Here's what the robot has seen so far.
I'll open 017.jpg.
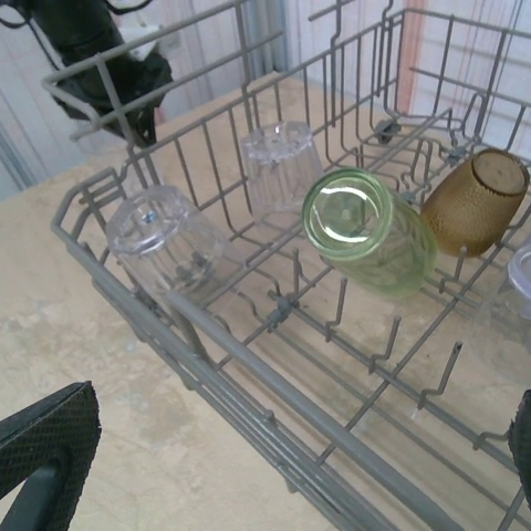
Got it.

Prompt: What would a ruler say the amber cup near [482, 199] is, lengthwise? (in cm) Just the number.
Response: 9.4

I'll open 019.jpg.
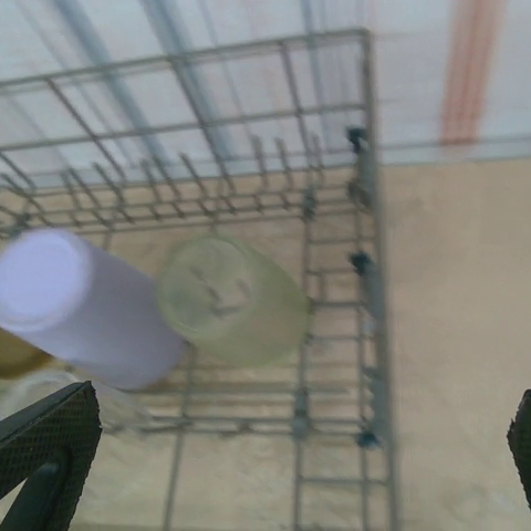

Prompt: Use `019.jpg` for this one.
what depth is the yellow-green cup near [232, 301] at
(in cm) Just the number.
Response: 22.8

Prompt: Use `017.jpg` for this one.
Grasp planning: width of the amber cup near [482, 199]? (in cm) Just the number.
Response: 6.6

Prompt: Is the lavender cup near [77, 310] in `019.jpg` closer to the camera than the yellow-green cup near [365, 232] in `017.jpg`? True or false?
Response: true

